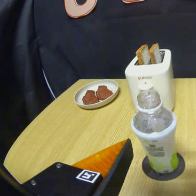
> The white toaster @ (153,77) — depth?
31.2 cm
> What's the distance between the surface at (119,152) and the round dark coaster @ (174,174)?
18.2 cm
> how far the white toaster @ (153,77) from the surface at (84,122)
29.1 cm
